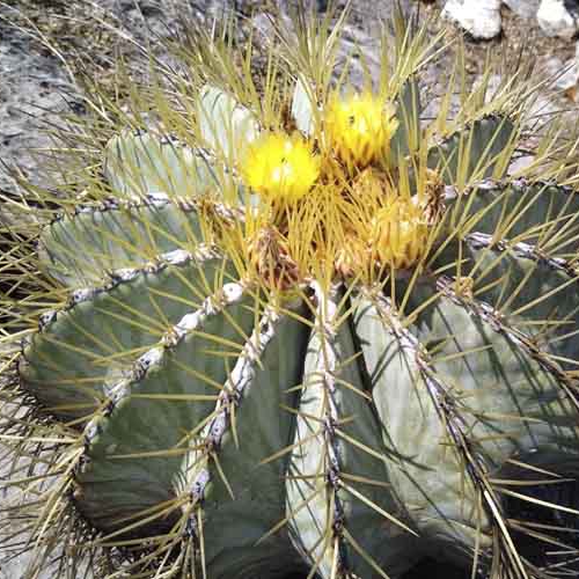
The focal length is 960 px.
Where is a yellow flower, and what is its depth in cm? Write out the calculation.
Location: (280, 167)
Edge pixels: (242, 162), (317, 173)
Size in pixels = sqrt((317 - 242)**2 + (173 - 162)**2) = 76 px
Actual size ~ 3.8 cm
Depth = focal length * actual size / size in pixels = 960 * 3.8 / 76 = 48.0 cm
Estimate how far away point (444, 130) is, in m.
0.536
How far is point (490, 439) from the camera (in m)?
0.442
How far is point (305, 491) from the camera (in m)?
0.431
